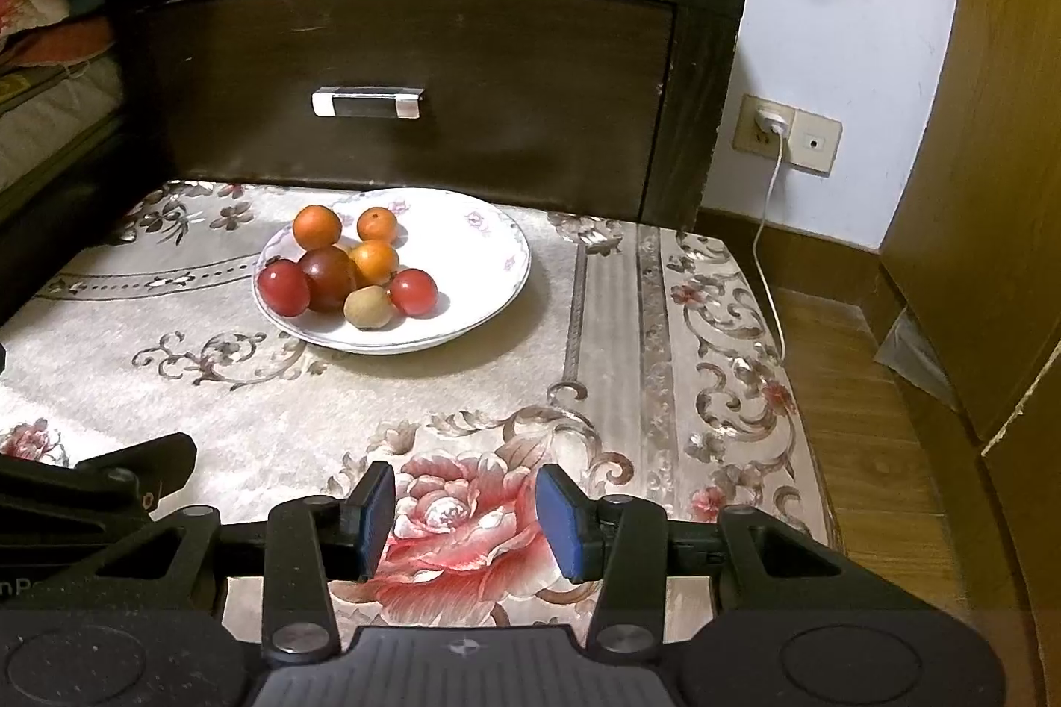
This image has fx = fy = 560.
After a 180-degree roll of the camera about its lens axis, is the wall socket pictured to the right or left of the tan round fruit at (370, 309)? left
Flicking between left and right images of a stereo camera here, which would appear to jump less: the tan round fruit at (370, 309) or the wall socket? the wall socket
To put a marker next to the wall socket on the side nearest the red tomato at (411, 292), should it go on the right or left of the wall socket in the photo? left
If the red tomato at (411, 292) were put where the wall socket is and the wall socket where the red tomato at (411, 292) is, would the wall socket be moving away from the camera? no
